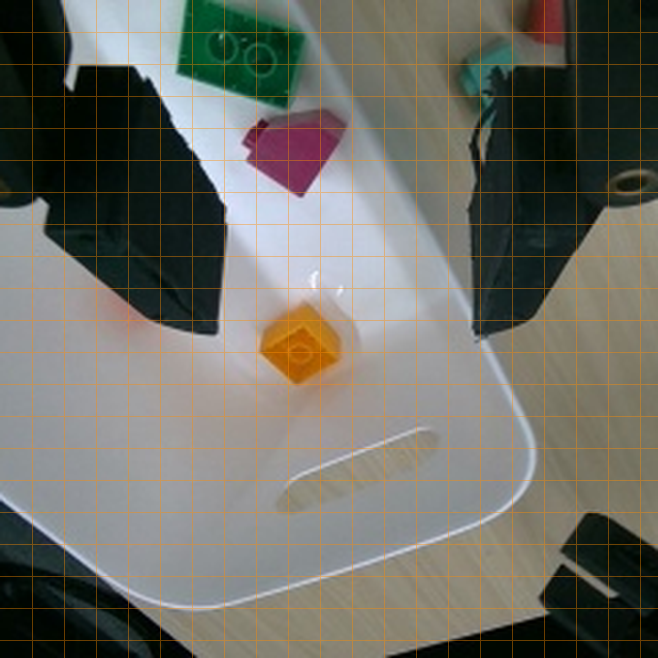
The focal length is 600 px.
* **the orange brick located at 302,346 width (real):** 0.037 metres
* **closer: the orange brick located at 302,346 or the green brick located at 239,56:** the green brick
